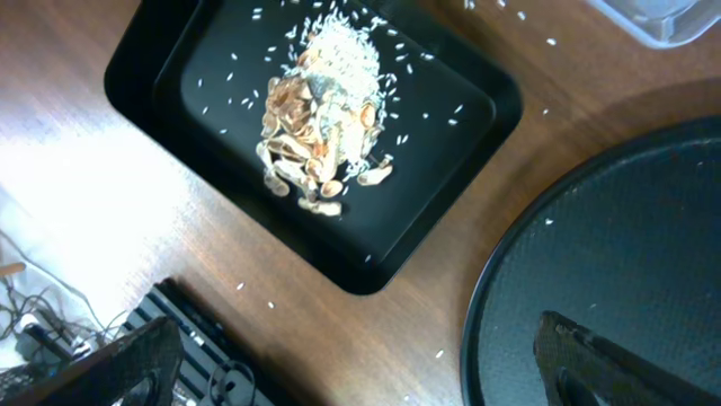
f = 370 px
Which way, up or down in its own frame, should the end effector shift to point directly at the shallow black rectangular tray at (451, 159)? Down.
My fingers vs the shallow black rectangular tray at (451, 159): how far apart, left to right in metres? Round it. Right by 0.07 meters.
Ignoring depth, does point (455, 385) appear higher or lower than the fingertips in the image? Lower.
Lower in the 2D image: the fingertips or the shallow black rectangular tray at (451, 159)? The fingertips.
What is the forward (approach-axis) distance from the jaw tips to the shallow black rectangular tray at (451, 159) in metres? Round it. About 0.20 meters.
